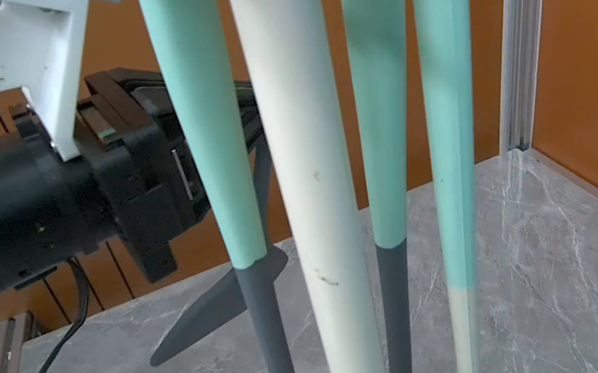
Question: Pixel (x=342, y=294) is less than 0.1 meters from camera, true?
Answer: no

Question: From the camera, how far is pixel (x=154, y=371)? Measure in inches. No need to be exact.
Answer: 22 inches

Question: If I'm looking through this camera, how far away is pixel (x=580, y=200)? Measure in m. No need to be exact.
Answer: 0.61 meters

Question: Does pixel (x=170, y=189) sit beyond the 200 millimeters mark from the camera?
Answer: yes

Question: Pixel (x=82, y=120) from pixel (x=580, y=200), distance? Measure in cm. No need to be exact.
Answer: 60 centimeters

